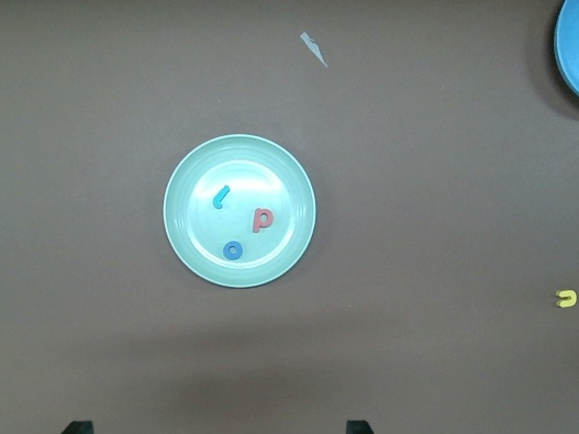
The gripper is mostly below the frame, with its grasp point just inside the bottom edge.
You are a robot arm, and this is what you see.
Give the distance from the end effector fingertips to the round pale mint-green plate seen at (238,197). Report lengths in cm.
=> 43.4
